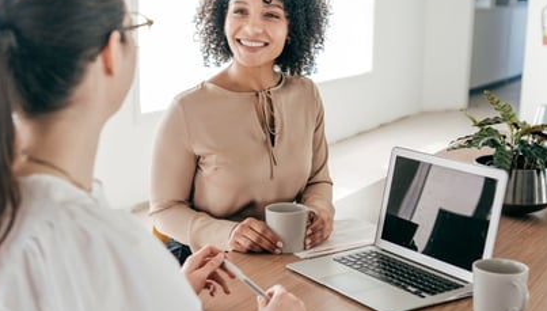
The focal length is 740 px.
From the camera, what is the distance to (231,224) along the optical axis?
1.66 metres

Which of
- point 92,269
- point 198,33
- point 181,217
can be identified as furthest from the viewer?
point 198,33

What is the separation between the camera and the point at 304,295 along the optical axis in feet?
4.26

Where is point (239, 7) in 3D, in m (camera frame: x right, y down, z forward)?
(-0.09, -0.38, 1.91)

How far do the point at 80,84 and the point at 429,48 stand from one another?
7.94 meters

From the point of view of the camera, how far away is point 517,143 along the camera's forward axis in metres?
1.78

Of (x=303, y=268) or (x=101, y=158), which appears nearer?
(x=303, y=268)

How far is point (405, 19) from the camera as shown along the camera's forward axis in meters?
7.82

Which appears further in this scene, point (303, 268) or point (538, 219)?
point (538, 219)

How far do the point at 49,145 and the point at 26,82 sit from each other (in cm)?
8

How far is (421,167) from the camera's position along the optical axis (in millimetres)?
1450

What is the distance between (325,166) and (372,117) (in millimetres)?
5330

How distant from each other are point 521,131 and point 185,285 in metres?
1.18

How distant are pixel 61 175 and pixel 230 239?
28.5 inches

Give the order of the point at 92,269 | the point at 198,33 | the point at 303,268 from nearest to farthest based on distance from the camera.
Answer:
1. the point at 92,269
2. the point at 303,268
3. the point at 198,33

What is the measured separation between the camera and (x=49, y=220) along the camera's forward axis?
2.56ft

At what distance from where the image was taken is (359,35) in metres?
7.04

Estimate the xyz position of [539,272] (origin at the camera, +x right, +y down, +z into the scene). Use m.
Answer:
(0.51, 0.23, 1.41)

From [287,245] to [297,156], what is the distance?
0.42m

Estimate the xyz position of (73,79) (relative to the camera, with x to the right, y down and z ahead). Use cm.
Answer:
(-23, -9, 86)

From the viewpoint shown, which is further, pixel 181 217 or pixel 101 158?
pixel 101 158

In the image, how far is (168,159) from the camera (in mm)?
1761

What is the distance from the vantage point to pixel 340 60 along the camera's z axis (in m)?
6.76
